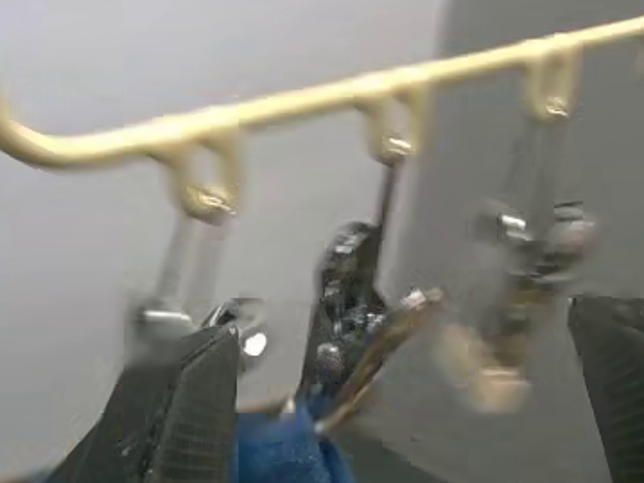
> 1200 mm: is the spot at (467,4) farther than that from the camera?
No
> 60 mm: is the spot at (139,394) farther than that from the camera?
Yes
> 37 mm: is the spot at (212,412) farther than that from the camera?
Yes
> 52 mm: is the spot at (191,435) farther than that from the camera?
Yes
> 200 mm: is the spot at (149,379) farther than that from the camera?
No
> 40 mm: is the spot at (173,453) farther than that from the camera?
Yes
